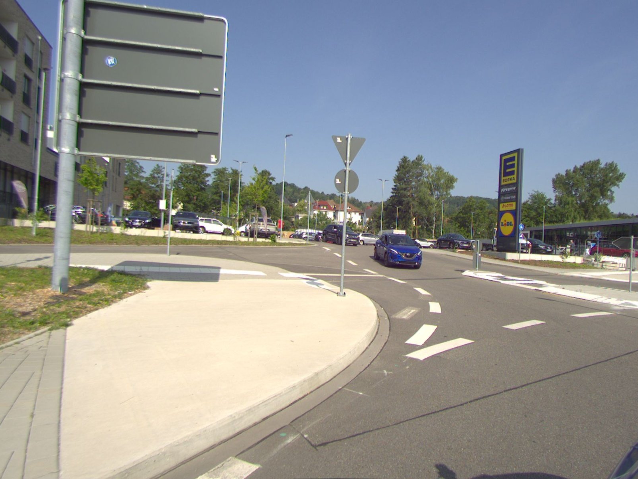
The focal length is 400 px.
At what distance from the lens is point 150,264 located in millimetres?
13177

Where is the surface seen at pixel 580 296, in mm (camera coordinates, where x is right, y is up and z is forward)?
(8247, -1721, 12085)

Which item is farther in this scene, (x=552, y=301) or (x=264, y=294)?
(x=552, y=301)

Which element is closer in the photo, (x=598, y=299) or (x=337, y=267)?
(x=598, y=299)

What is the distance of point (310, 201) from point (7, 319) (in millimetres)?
23961

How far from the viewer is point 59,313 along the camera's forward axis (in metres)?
6.09

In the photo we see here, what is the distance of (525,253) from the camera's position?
2908cm

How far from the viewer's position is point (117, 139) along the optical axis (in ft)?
26.3

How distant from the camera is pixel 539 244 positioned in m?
29.3

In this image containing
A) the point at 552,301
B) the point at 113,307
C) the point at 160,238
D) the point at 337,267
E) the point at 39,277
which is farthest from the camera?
the point at 160,238

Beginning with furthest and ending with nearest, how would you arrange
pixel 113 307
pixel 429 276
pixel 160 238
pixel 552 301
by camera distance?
pixel 160 238 → pixel 429 276 → pixel 552 301 → pixel 113 307

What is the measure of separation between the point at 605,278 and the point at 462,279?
31.3ft

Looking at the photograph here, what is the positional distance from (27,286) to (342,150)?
22.7 feet

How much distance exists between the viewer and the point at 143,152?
317 inches

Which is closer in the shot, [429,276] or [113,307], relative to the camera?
[113,307]

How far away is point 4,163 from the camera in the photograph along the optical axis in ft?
103

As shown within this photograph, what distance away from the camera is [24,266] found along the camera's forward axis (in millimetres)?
10721

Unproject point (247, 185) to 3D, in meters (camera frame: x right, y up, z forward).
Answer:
(-4.71, 3.48, 26.64)

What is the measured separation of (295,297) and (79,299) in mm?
4010

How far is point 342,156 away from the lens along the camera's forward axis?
9483mm

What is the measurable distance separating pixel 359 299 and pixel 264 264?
24.3 ft

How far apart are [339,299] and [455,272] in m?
11.9

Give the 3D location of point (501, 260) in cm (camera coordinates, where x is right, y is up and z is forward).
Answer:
(1258, -142, 2669)
